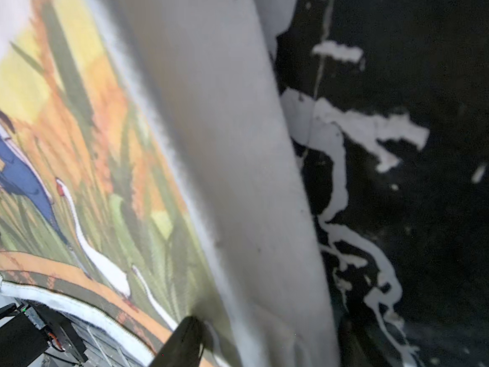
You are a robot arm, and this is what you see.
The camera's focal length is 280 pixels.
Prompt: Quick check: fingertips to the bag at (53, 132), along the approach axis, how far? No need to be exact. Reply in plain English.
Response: 18 mm or so.

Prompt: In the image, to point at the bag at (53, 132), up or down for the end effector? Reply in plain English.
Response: Up, toward the bag at (53, 132).

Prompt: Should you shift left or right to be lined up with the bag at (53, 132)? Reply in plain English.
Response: Looks like left.

